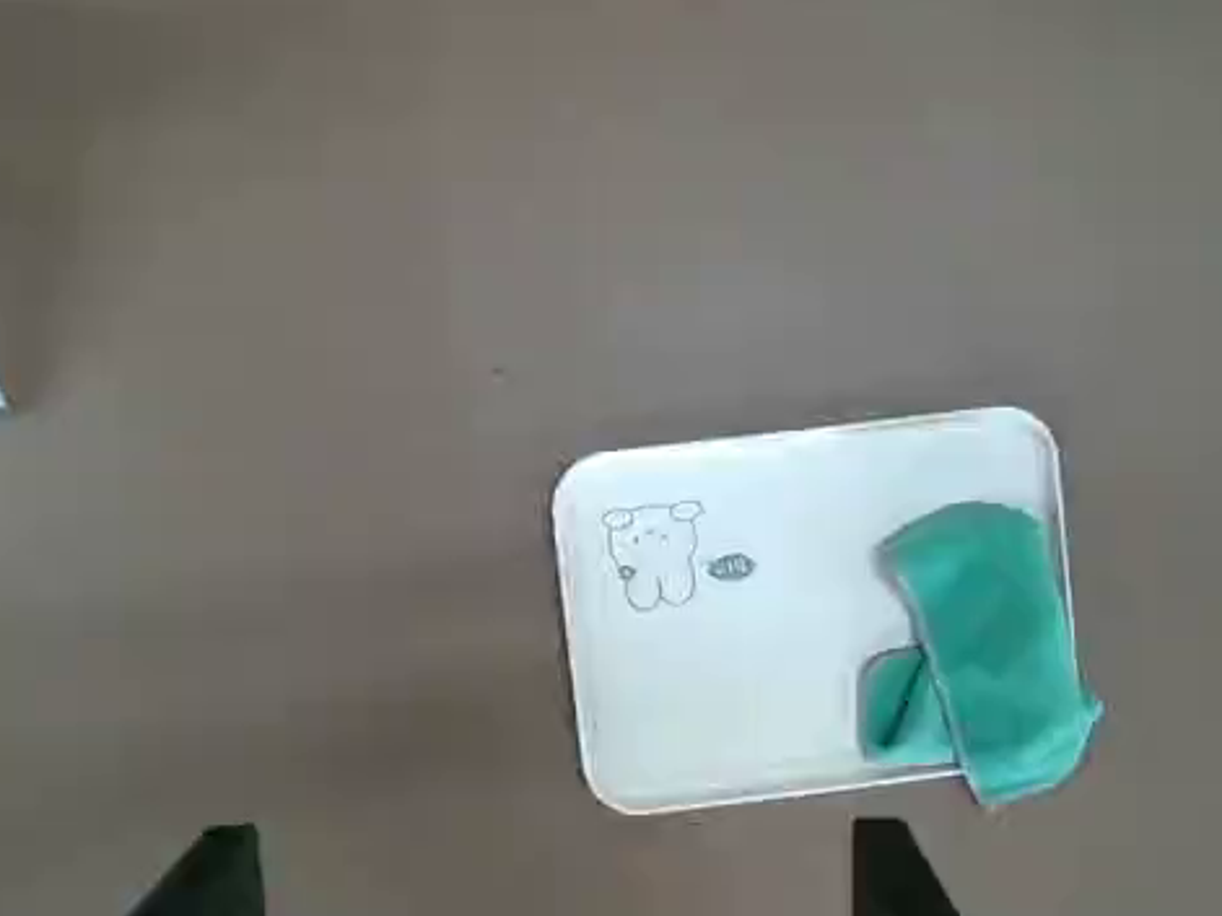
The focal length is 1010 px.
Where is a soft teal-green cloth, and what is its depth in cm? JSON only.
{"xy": [989, 686], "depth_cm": 58.6}
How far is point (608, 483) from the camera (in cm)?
60.6
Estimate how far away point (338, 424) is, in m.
0.60
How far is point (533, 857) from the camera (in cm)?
61.3
